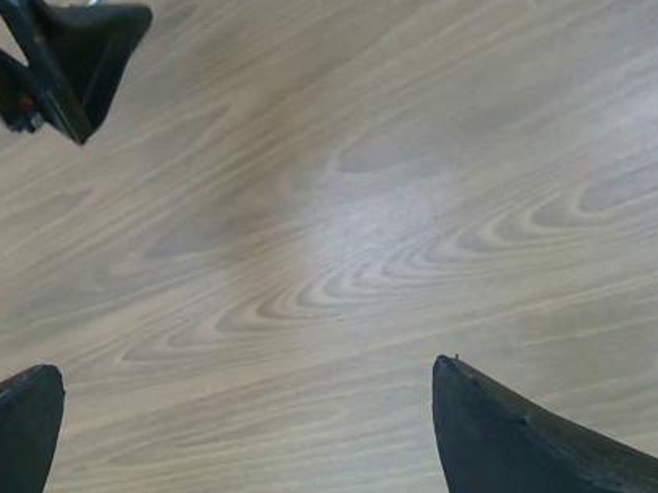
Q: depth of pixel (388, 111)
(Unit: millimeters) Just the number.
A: 379
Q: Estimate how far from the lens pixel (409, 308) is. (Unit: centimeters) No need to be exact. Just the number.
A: 38
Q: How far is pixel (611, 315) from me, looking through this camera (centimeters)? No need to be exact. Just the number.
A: 33
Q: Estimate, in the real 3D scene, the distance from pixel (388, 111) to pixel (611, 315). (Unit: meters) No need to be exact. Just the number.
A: 0.16
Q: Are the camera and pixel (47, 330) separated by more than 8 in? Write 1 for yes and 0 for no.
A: 1
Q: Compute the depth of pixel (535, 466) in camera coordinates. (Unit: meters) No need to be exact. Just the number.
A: 0.09
